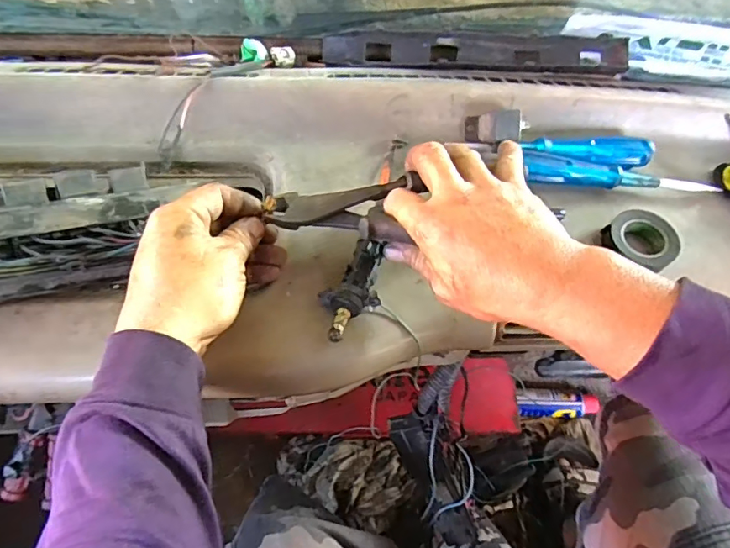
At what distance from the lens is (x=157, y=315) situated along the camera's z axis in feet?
0.997

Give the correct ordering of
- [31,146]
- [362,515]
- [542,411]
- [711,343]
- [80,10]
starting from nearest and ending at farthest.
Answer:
1. [711,343]
2. [31,146]
3. [80,10]
4. [362,515]
5. [542,411]

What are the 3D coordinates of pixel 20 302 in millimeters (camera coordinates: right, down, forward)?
(-255, 21, 374)

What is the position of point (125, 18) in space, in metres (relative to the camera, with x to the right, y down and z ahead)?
(-0.249, -0.264, 0.536)

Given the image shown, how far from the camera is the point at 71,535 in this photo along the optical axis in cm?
24.5

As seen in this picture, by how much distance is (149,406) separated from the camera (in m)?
0.278

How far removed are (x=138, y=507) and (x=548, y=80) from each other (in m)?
0.514

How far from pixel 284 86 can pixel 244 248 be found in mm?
189

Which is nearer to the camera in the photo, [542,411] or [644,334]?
[644,334]

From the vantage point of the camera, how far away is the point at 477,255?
32.3cm

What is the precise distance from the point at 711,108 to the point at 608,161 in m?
0.111

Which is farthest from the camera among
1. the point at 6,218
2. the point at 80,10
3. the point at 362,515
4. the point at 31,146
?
the point at 362,515

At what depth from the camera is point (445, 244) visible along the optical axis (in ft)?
1.090

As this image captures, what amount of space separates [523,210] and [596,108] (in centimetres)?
21.5

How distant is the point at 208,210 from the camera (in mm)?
355

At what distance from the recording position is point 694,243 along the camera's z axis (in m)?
0.445

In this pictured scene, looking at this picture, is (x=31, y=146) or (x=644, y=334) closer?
(x=644, y=334)

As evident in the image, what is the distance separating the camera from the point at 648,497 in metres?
0.448

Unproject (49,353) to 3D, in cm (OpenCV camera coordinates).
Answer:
(-22.8, 5.7, 36.5)

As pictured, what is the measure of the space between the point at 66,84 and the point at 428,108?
0.319 metres

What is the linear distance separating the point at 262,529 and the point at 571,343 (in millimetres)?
340

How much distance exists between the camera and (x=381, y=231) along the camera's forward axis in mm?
370

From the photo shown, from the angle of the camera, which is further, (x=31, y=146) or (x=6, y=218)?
(x=31, y=146)
